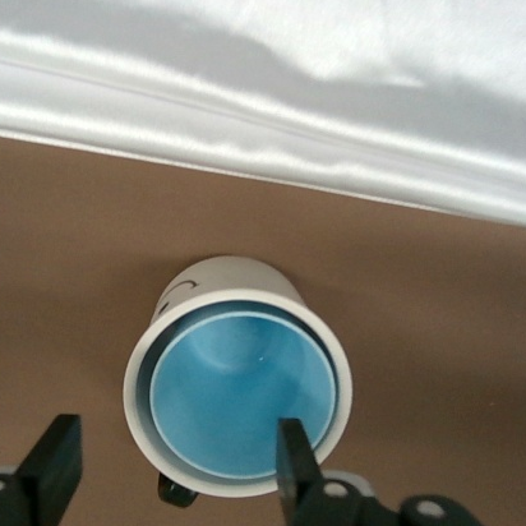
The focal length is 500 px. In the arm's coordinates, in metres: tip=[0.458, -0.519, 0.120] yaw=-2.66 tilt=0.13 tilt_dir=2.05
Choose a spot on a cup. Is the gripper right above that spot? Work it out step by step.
Cup: at (232, 356)
Going straight down, the gripper lands at: (190, 331)
Offset right in the image ≈ 0.023 m
Offset up in the image ≈ -0.016 m
Image right, in the arm's axes = (cos(yaw), sin(yaw)) = (cos(-2.66), sin(-2.66)) = (-0.886, -0.463)
Image up, in the arm's axes = (-sin(yaw), cos(yaw)) = (0.463, -0.886)
Move = offset right · image right + offset up · image up = 0.023 · (-0.886, -0.463) + (-0.016) · (0.463, -0.886) = (-0.028, 0.004) m
New position = tip + move = (0.458, -0.519) + (-0.028, 0.004) = (0.430, -0.515) m
Length of the move = √((-0.028)² + 0.004²) = 0.028 m
Lined up (within 0.02 m)? 0.028 ≥ 0.02, so no
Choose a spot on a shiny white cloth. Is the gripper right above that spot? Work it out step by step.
Shiny white cloth: at (439, 82)
Going straight down, the gripper lands at: (190, 331)
Offset right in the image ≈ 0.128 m
Offset up in the image ≈ 0.131 m
Image right, in the arm's axes = (cos(yaw), sin(yaw)) = (cos(-2.66), sin(-2.66)) = (-0.886, -0.463)
Image up, in the arm's axes = (-sin(yaw), cos(yaw)) = (0.463, -0.886)
Move = offset right · image right + offset up · image up = 0.128 · (-0.886, -0.463) + 0.131 · (0.463, -0.886) = (-0.053, -0.175) m
New position = tip + move = (0.458, -0.519) + (-0.053, -0.175) = (0.405, -0.694) m
Length of the move = √((-0.053)² + (-0.175)²) = 0.183 m
Lined up (within 0.02 m)? 0.183 ≥ 0.02, so no
